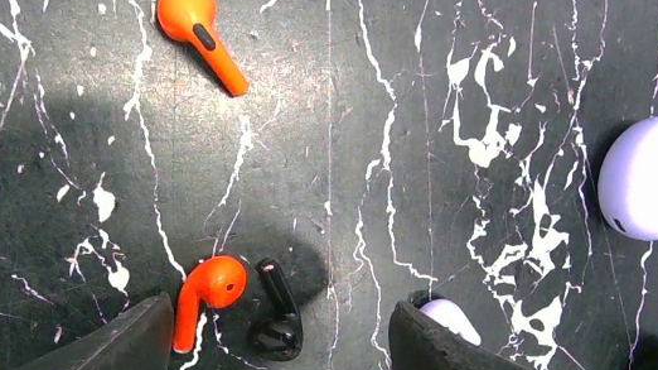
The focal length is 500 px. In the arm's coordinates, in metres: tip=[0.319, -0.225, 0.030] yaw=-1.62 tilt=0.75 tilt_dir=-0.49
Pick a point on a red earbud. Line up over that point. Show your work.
Red earbud: at (218, 280)
Where the gripper would land: (266, 298)
Error right in the picture ~ -0.018 m
Error up in the picture ~ 0.010 m
Picture right, in the arm's axes = (cos(yaw), sin(yaw)) = (cos(-1.62), sin(-1.62)) = (-0.049, -0.999)
Picture up, in the arm's axes = (-sin(yaw), cos(yaw)) = (0.999, -0.049)
Move = error right * picture right + error up * picture up = -0.018 * (-0.049, -0.999) + 0.010 * (0.999, -0.049) = (0.011, 0.017) m
Goal = tip + move = (0.319, -0.225) + (0.011, 0.017) = (0.330, -0.208) m
Length of the move = sqrt(0.011**2 + 0.017**2) = 0.02025 m
Lined up before the move (within 0.02 m)? 0.02025 >= 0.02, so no
